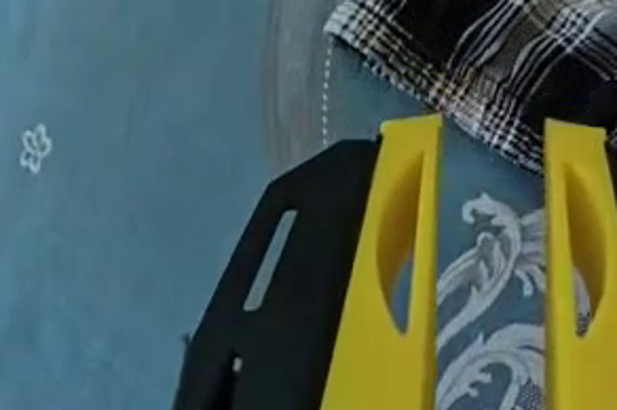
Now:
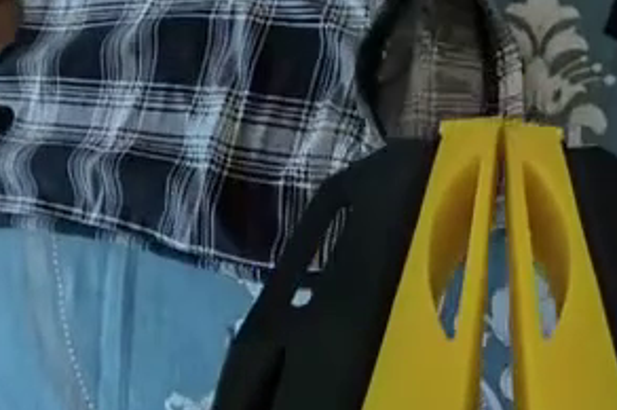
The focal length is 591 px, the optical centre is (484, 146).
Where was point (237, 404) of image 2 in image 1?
on the gripper
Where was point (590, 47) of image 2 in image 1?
out of view
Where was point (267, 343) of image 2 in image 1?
on the gripper
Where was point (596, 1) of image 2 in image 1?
out of view
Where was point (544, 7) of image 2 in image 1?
out of view
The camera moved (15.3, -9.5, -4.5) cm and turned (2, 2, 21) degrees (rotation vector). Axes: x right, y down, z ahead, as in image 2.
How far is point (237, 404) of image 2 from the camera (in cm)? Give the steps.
Same point in image 1: it moves with the camera, so can't triangulate
Depth by eye ≈ 6.7 cm
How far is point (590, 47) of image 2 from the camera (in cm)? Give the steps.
Same point in image 1: out of view, so can't triangulate
Depth by eye ≈ 26.5 cm
